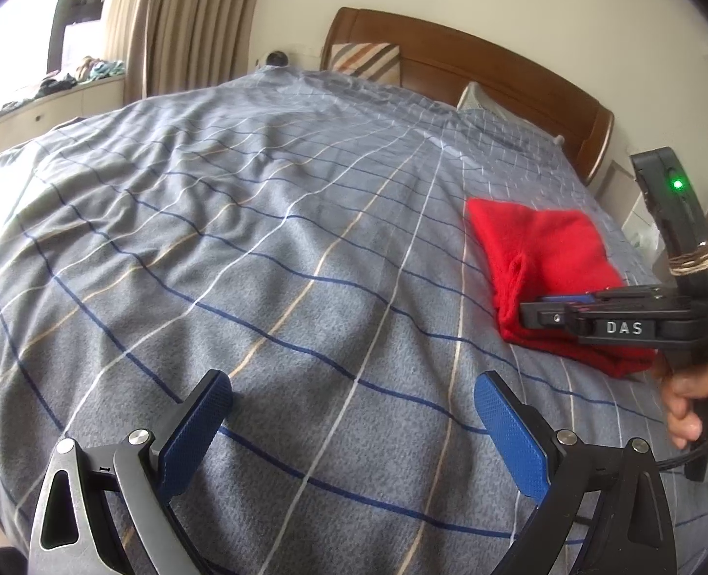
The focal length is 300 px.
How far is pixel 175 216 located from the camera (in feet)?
0.636

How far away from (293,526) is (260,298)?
0.371 ft

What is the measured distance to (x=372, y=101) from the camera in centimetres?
92.6

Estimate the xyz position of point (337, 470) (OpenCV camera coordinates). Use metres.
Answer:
(-0.006, 0.070, 0.100)

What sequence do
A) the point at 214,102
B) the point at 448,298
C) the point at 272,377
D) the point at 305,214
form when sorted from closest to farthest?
the point at 272,377 < the point at 448,298 < the point at 305,214 < the point at 214,102

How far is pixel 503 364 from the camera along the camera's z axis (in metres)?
0.163

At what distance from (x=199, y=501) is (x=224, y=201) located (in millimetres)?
212

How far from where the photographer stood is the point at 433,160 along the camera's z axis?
0.495m

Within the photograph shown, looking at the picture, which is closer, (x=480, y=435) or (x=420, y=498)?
(x=420, y=498)

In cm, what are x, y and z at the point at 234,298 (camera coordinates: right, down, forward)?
(-6.4, 0.6, 15.2)

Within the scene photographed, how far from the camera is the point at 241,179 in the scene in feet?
0.852

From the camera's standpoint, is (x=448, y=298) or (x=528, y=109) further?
(x=528, y=109)

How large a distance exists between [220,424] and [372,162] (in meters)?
0.352

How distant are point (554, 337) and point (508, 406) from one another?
5.24 inches

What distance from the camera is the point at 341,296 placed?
168 mm

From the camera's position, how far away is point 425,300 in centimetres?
19.0

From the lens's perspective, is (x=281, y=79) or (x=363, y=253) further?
(x=281, y=79)

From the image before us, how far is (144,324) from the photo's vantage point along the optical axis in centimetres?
12.1

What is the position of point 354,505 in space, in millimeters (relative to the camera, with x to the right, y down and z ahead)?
(0, 81, 90)

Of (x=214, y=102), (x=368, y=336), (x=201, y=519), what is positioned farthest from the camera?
(x=214, y=102)

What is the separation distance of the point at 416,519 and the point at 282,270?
0.485ft

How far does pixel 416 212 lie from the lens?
0.285m

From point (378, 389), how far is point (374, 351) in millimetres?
22
